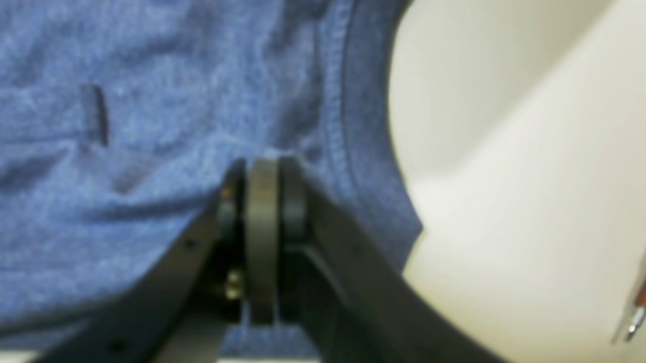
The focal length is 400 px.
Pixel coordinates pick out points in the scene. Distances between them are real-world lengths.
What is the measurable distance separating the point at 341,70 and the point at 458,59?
60mm

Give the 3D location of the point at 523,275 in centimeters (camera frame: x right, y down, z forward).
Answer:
(9.7, 4.6, 20.5)

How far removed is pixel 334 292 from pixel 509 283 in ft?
0.523

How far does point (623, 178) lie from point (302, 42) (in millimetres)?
174

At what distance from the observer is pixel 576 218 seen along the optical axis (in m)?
0.213

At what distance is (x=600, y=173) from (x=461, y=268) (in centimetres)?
8.7

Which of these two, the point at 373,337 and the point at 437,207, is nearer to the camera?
the point at 373,337

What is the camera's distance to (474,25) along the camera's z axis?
20.9cm

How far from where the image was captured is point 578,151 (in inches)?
8.49

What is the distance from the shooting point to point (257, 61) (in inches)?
7.02

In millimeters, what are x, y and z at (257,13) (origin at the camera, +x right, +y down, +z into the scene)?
(-30, -76, 183)

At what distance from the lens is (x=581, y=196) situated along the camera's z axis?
214 millimetres

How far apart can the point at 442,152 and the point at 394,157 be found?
24mm

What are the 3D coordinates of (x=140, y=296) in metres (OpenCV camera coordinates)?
(-0.032, 0.020, 0.064)

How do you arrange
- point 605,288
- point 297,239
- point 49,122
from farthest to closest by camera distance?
point 605,288 → point 49,122 → point 297,239

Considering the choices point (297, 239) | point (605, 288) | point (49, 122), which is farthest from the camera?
point (605, 288)

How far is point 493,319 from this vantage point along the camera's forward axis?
0.200 m

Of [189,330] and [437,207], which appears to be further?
[437,207]

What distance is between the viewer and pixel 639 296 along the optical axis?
8.21 inches

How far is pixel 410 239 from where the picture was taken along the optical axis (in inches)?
7.48

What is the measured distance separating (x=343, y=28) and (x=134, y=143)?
0.107m

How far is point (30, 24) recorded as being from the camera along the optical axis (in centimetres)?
16.4

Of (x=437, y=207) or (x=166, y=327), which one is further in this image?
(x=437, y=207)
